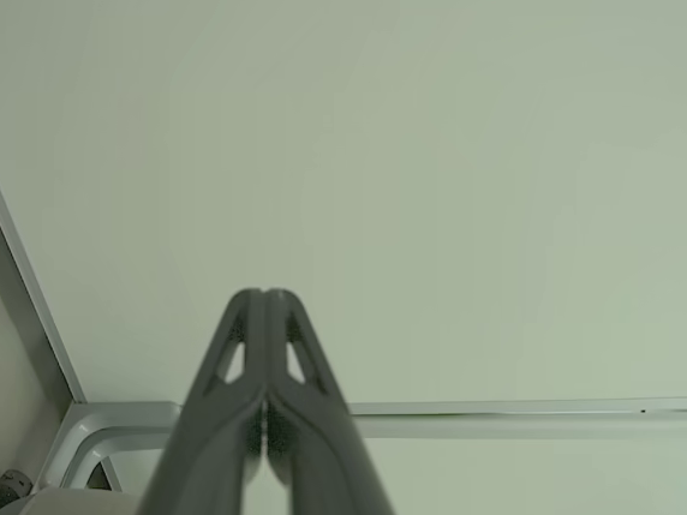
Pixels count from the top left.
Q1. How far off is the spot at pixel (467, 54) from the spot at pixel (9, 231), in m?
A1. ~0.575 meters

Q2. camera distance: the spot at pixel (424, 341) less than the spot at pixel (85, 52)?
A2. No

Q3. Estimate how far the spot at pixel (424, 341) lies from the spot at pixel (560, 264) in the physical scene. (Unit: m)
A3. ~0.196 meters

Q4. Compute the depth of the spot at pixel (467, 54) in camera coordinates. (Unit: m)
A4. ~0.605 meters

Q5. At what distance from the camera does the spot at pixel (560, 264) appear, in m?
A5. ~0.748 meters

